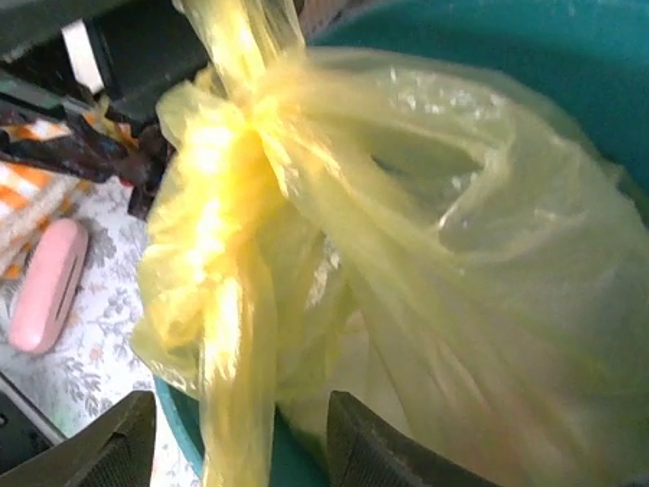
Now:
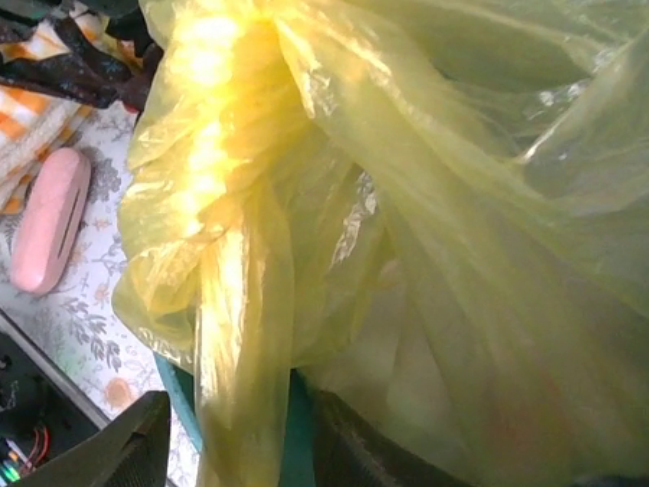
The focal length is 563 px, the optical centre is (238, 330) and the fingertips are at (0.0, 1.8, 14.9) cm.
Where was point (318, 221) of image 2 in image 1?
[294, 273]
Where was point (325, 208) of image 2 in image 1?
[299, 263]
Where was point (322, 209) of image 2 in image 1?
[297, 264]
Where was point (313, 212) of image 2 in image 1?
[290, 267]
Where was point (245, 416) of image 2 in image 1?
[240, 430]
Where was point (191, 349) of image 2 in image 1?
[195, 376]
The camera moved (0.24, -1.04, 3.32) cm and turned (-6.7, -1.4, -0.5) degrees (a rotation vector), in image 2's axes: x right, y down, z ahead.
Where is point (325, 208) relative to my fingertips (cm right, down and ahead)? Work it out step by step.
In image 1: (299, 263)
Lens distortion: small, but the shift is too small to rely on once the turn is undone
Depth by eye ≈ 13.1 cm
Right of the camera = (x − centre x) × depth ÷ focal length = (325 − 238) × 13.1 ÷ 563 = 2.0 cm
Down from the camera = (y − centre y) × depth ÷ focal length = (208 − 330) × 13.1 ÷ 563 = -2.8 cm
From the fingertips = (right, down, depth) − fingertips = (2.0, -2.8, 13.1) − (0.0, 1.8, 14.9) = (2.0, -4.6, -1.8) cm
Would closing now pinch that exact spot? no
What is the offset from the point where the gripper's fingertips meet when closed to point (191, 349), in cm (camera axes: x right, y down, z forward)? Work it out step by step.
In image 1: (195, 376)
Lens distortion: small
With the camera's turn undone = (195, 376) rotated by (6.7, 1.4, 0.5) degrees = (209, 310)
Parallax in y = 310 − 349 = -39 px
Pixels from centre = 310 − 330 = -20 px
Depth = (focal length × move down − pixels from centre × move ahead) ÷ parallax = (563 × (-1.04) − (-20) × 3.32) ÷ (-39) = (-585.52 − (-66.4)) ÷ (-39) = -519.12 ÷ (-39) = 13.3 cm
Right of the camera = (x − centre x) × depth ÷ focal length = (191 − 238) × 13.3 ÷ 563 = -1.1 cm
Down from the camera = (y − centre y) × depth ÷ focal length = (349 − 330) × 13.3 ÷ 563 = 0.4 cm
From the fingertips = (right, down, depth) − fingertips = (-1.1, 0.4, 13.3) − (0.0, 1.8, 14.9) = (-1.1, -1.4, -1.6) cm
Would closing now pinch that exact spot? no
